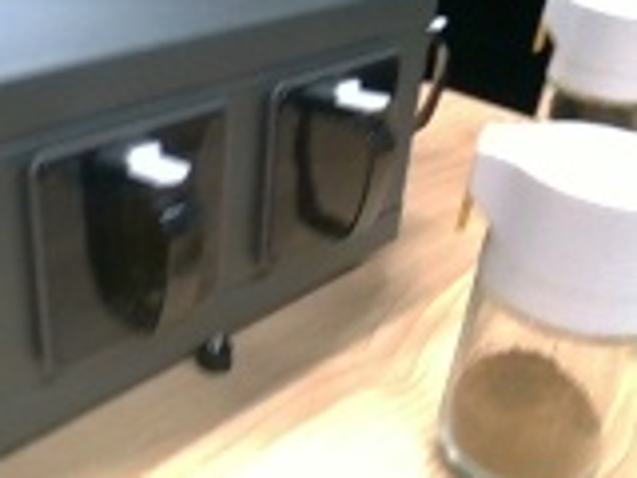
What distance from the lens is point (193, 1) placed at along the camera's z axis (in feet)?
1.313

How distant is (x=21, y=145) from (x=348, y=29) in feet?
0.472

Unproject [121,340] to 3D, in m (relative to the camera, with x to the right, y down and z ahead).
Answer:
(-0.068, 0.035, 0.291)

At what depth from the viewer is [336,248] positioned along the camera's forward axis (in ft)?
1.316

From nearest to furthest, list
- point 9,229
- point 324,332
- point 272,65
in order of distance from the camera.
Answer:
point 9,229 → point 272,65 → point 324,332

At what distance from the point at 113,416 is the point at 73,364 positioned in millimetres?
47

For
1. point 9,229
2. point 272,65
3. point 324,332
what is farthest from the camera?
point 324,332

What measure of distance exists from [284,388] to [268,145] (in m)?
0.101

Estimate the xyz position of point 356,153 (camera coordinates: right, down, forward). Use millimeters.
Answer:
(13, -33, 340)

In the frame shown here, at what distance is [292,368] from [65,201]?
14.7 cm

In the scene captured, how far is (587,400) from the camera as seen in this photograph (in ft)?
0.939

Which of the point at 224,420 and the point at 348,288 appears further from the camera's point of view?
the point at 348,288

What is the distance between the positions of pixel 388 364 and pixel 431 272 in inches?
3.49

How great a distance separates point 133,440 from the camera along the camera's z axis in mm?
306

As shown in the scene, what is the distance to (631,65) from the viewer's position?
455 mm

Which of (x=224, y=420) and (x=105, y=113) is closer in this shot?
(x=105, y=113)

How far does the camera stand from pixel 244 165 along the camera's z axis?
31.0cm

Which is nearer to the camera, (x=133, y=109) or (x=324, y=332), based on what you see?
(x=133, y=109)

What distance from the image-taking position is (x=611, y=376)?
284 millimetres

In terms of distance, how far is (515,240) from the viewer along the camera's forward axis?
10.34 inches

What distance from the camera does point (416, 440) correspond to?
33.6 cm

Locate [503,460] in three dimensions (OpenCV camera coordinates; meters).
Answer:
(0.060, 0.074, 0.303)

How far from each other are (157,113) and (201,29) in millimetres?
30
